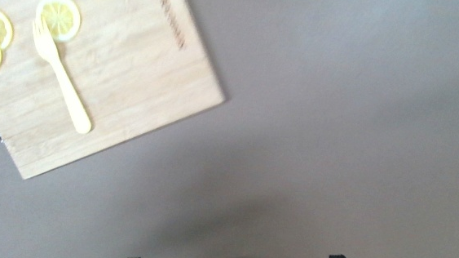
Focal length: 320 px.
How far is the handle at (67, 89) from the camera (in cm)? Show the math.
True size ≈ 9.9 cm
Edges: (56, 62), (86, 132)
Size in the image = √((86 - 56)² + (132 - 62)²) = 76 px
Depth = focal length · true size / size in the image = 320 · 9.9 / 76 = 41.7 cm
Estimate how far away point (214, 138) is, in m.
0.454
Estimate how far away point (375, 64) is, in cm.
42.1
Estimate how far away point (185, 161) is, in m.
0.462
